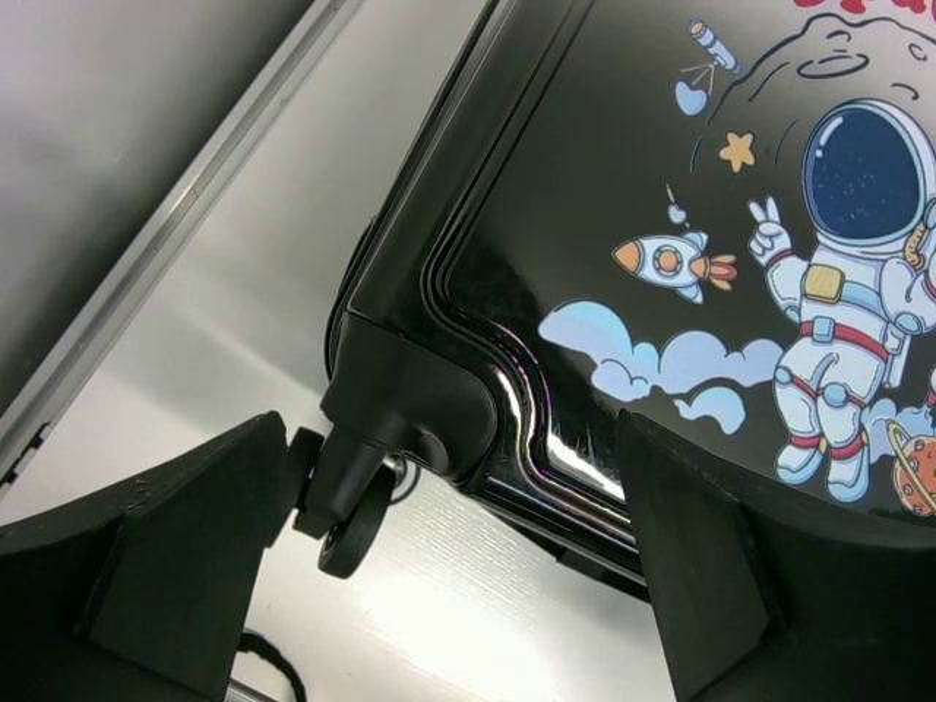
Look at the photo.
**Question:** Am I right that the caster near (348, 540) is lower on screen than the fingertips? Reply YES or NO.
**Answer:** YES.

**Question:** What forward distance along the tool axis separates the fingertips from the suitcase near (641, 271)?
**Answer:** The suitcase near (641, 271) is 9.3 centimetres ahead.

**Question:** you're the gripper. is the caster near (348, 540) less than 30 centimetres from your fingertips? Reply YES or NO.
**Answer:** YES.

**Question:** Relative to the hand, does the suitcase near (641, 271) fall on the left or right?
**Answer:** Looks like right.

